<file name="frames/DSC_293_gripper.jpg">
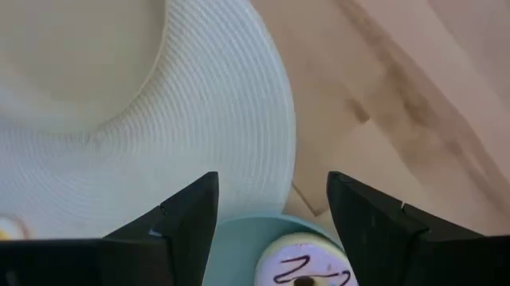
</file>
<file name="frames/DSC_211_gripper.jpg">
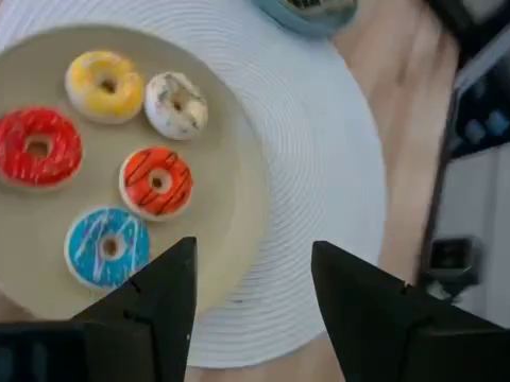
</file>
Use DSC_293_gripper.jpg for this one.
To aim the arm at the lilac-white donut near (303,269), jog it 2.8 cm right and 10.7 cm down.
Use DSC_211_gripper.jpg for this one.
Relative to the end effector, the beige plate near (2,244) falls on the left.
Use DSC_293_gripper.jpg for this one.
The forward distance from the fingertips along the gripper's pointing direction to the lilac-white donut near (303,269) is 5.8 cm.
